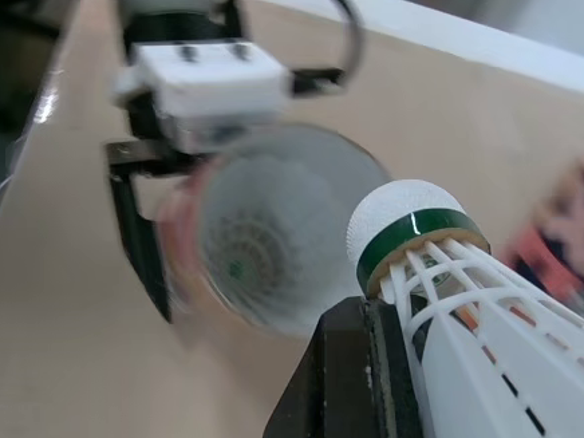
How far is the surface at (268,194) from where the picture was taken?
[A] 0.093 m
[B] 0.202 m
B

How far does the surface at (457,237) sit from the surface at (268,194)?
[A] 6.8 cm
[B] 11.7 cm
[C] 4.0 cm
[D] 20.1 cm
B

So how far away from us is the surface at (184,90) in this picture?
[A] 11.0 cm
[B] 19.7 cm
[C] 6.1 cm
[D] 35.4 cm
B

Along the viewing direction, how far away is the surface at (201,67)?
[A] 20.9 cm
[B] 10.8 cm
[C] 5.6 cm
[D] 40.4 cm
A

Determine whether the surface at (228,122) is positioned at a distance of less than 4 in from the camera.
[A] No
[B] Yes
A

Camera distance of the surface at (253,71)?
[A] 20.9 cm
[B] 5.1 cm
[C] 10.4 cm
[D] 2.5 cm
A

